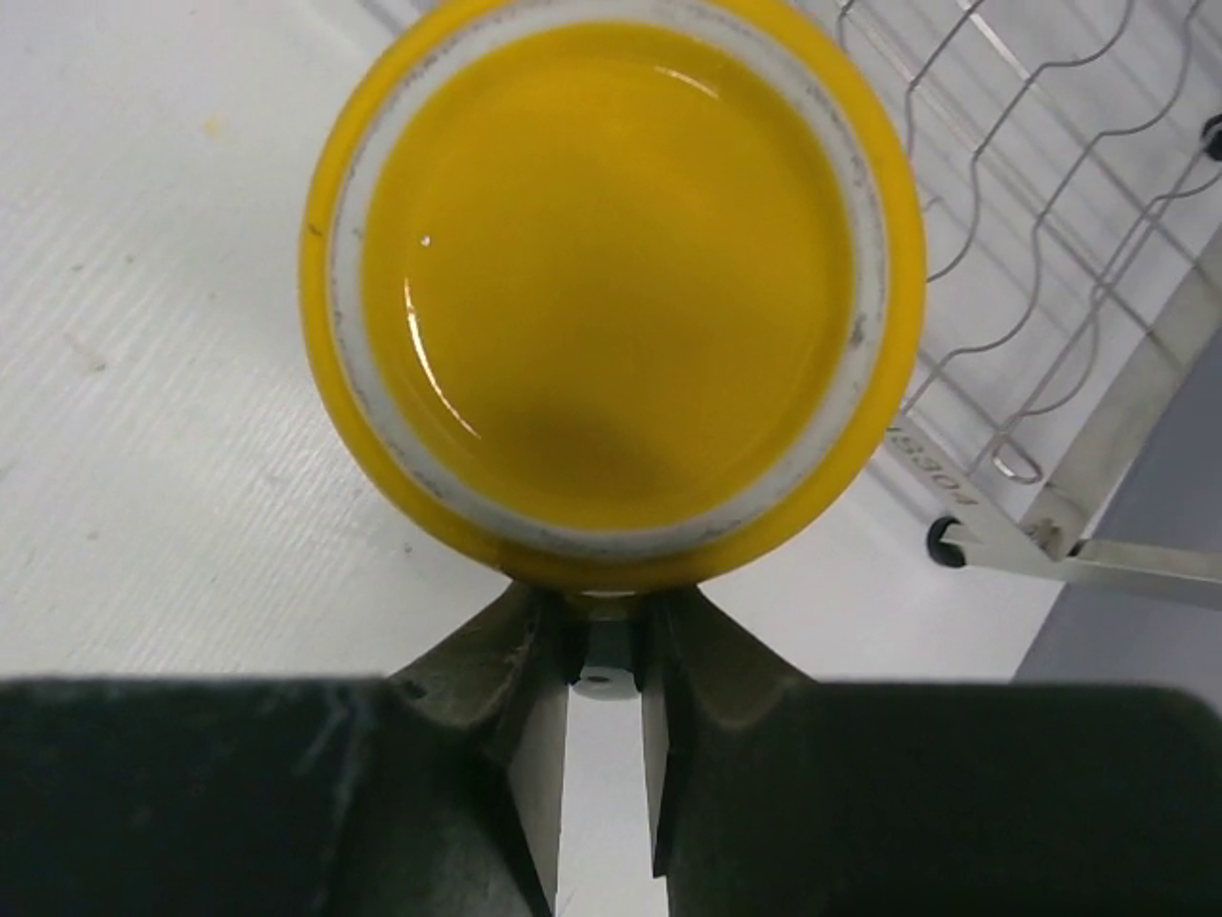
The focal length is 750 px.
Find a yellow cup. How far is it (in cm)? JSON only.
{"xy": [613, 249], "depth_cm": 9.5}
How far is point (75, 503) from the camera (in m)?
0.259
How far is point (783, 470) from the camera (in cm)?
9.2
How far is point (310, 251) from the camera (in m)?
0.092
